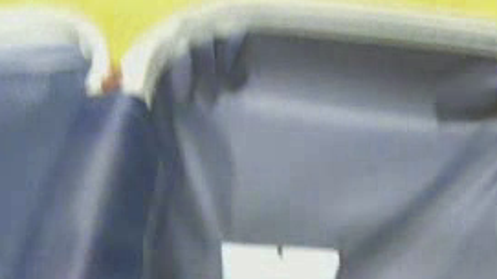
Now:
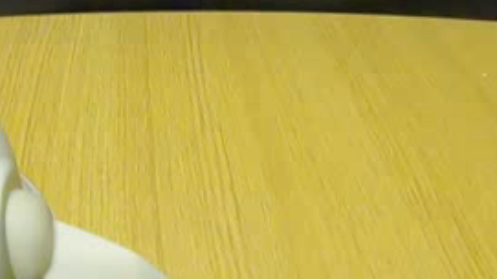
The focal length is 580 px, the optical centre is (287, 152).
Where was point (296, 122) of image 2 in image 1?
out of view
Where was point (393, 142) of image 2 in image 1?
out of view
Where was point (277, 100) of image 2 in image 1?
out of view
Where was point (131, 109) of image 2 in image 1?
out of view
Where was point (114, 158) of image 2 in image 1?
out of view
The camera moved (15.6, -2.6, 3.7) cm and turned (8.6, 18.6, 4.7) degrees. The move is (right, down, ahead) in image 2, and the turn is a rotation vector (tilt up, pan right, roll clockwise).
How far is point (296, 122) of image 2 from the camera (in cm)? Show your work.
Match in image 1: out of view, so can't triangulate
Depth: about 41.4 cm
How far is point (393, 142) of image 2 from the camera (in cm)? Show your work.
Match in image 1: out of view, so can't triangulate
Depth: about 41.3 cm
